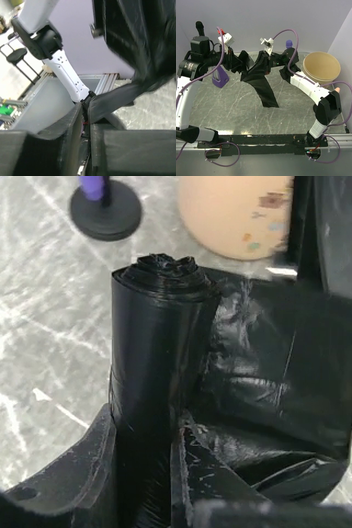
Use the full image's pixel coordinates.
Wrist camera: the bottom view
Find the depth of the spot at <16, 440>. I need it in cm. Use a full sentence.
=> The spot at <16, 440> lies at roughly 52.5 cm from the camera.
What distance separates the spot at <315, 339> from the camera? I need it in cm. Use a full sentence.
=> The spot at <315, 339> lies at roughly 14.3 cm from the camera.
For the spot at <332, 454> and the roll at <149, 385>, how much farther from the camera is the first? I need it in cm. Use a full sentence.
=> The distance from the camera to the spot at <332, 454> exceeds that to the roll at <149, 385> by 4.0 cm.
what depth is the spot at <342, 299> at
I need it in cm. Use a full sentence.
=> The camera sees the spot at <342, 299> at a depth of 14.4 cm.
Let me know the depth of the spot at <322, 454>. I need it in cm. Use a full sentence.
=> The spot at <322, 454> has a depth from the camera of 14.7 cm.
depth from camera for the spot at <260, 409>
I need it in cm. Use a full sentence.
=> The camera is separated from the spot at <260, 409> by 14.2 cm.
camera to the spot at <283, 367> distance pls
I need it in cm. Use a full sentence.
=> The depth of the spot at <283, 367> is 14.2 cm.
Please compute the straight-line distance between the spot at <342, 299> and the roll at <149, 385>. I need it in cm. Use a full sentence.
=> Measured point to point, the spot at <342, 299> and the roll at <149, 385> are 7.7 cm apart.
